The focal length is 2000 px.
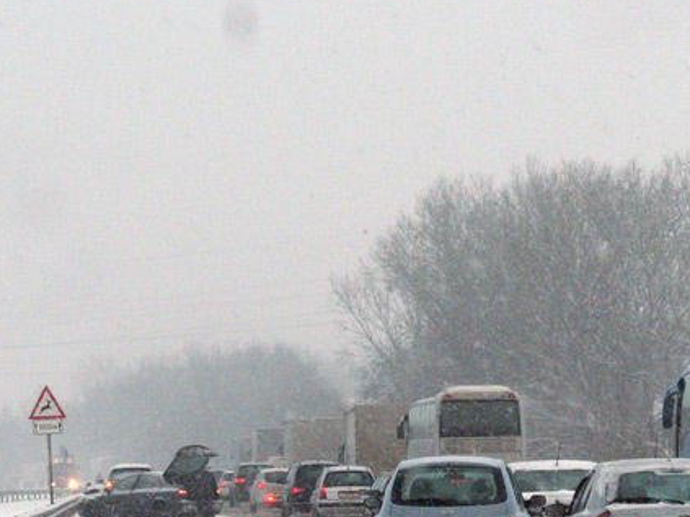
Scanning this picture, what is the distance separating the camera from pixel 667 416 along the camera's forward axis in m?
43.7

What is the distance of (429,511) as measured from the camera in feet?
67.5

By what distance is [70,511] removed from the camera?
48.8 m

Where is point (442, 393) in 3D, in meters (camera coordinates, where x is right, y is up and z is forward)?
(2.57, -3.57, 52.84)

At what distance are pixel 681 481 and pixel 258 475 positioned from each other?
1878 inches

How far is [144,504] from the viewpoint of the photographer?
49.4 metres

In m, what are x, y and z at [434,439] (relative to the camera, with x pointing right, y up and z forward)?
(2.35, -4.74, 52.46)

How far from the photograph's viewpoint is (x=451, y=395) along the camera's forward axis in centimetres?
5282

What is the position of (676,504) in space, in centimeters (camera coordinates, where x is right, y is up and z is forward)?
(296, -221, 1808)

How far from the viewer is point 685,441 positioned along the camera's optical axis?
138ft

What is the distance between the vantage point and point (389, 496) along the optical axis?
826 inches

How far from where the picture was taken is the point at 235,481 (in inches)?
2791

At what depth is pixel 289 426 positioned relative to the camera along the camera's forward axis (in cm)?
7603
